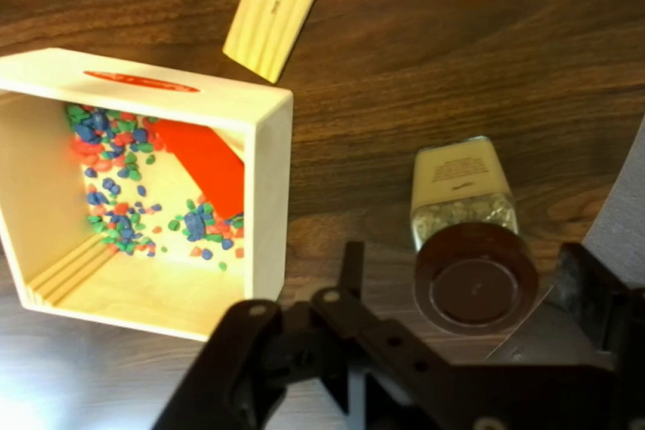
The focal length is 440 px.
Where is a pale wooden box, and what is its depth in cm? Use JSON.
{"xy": [156, 294], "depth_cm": 26.7}
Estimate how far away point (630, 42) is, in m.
0.209
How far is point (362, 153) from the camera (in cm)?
24.9
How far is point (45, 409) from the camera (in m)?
0.396
